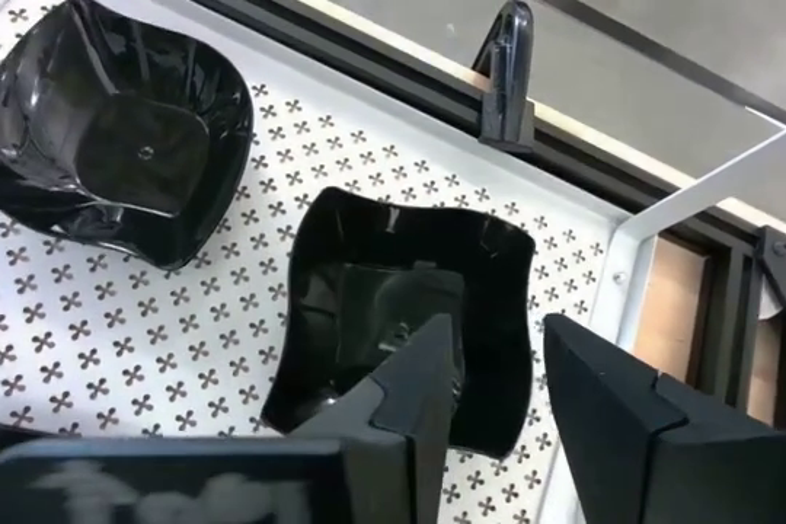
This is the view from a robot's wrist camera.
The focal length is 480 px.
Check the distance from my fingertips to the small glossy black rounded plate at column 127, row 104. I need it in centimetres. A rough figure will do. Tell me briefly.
It measures 18 centimetres.
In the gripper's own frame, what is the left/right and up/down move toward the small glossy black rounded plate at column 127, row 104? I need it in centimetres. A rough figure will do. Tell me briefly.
Shift 14 centimetres to the left and 5 centimetres up.
